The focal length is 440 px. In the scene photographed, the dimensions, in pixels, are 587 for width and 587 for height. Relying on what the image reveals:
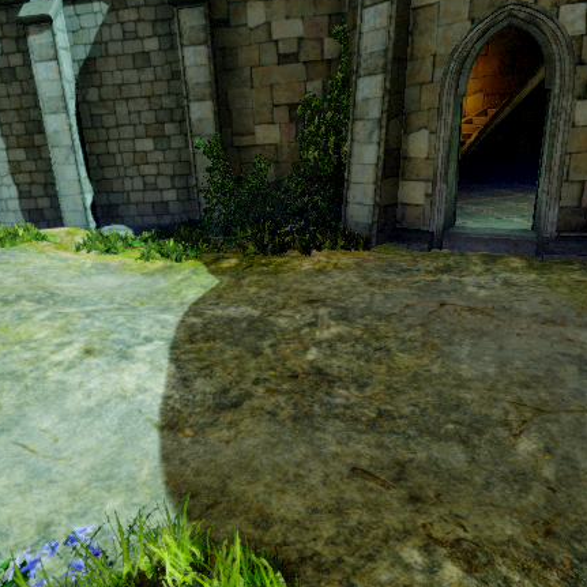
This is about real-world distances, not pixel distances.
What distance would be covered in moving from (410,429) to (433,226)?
19.3 feet

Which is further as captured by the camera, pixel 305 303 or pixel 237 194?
pixel 237 194

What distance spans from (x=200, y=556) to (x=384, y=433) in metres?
1.83

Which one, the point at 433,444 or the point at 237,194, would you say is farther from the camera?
the point at 237,194

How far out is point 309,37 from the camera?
9.67 meters

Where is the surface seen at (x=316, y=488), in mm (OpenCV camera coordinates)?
(147, 1280, 2907)

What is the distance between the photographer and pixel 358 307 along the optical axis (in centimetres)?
592

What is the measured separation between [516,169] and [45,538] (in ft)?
57.0

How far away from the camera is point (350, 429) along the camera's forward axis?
11.6ft

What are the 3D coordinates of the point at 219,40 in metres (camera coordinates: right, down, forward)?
(-1.71, -5.84, 9.86)

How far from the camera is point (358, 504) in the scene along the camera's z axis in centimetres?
277

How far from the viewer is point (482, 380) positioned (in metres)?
4.16

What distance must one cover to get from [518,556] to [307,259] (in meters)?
6.18

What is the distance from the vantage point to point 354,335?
16.9ft

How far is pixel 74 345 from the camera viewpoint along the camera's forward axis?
4.50m

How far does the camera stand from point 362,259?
803cm

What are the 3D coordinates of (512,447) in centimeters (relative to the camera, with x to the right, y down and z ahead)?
(162, 114, 333)

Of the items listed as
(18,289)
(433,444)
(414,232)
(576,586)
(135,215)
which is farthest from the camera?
(135,215)

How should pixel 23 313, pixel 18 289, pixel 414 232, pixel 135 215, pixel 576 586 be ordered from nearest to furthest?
1. pixel 576 586
2. pixel 23 313
3. pixel 18 289
4. pixel 414 232
5. pixel 135 215

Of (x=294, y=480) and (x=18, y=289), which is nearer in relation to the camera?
(x=294, y=480)

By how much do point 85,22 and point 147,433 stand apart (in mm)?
10648

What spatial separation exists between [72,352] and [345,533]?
3.23m

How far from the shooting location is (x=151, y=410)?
12.1 feet
